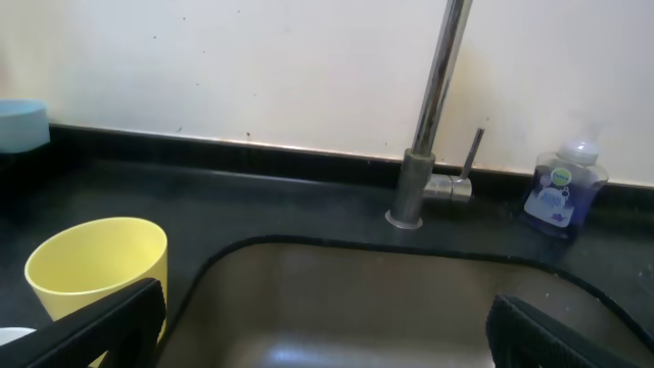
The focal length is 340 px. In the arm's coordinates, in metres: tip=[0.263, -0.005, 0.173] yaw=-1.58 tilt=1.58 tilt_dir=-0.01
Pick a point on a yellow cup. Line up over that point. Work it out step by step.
Yellow cup: at (105, 254)
Where the gripper would land: below the image
Error right in the image ≈ -0.161 m
Error up in the image ≈ 0.122 m
Image right, in the arm's axes = (cos(yaw), sin(yaw)) = (cos(-1.58), sin(-1.58)) = (-0.009, -1.000)
Image up, in the arm's axes = (-sin(yaw), cos(yaw)) = (1.000, -0.009)
Move = error right × image right + error up × image up = -0.161 × (-0.009, -1.000) + 0.122 × (1.000, -0.009) = (0.123, 0.160) m
Goal = tip + move = (0.263, -0.005) + (0.123, 0.160) = (0.386, 0.155) m
Length of the move = √(0.123² + 0.160²) = 0.202 m
Already lined up (within 0.02 m)? 0.202 ≥ 0.02, so no
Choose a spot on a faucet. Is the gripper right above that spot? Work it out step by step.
Faucet: at (421, 184)
Where the gripper would land: below the image
Error right in the image ≈ 0.118 m
Error up in the image ≈ 0.287 m
Image right, in the arm's axes = (cos(yaw), sin(yaw)) = (cos(-1.58), sin(-1.58)) = (-0.009, -1.000)
Image up, in the arm's axes = (-sin(yaw), cos(yaw)) = (1.000, -0.009)
Move = error right × image right + error up × image up = 0.118 × (-0.009, -1.000) + 0.287 × (1.000, -0.009) = (0.286, -0.121) m
Goal = tip + move = (0.263, -0.005) + (0.286, -0.121) = (0.549, -0.126) m
Length of the move = √(0.286² + (-0.121)²) = 0.311 m
Lined up (within 0.02 m)? 0.311 ≥ 0.02, so no
